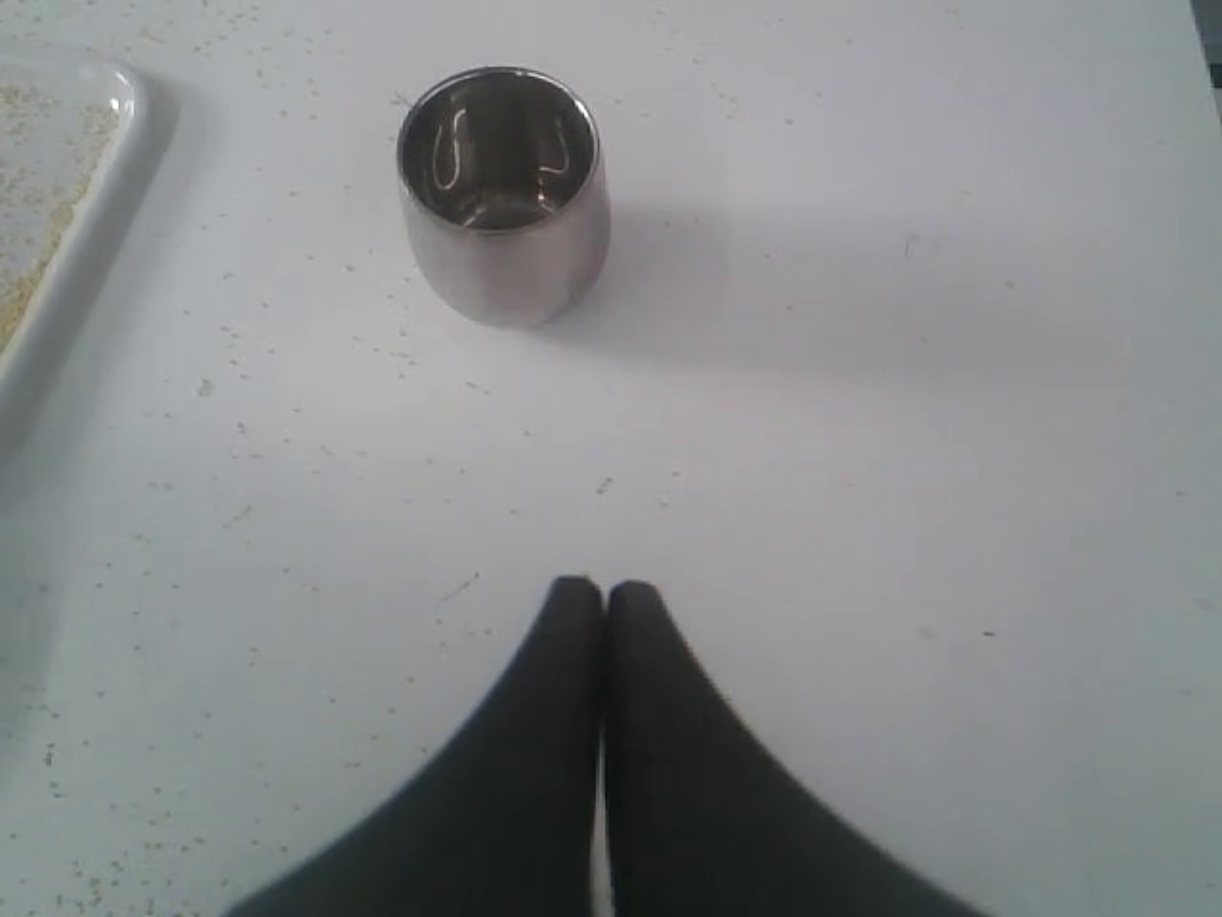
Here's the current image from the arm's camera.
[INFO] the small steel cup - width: 66 mm
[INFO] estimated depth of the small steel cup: 361 mm
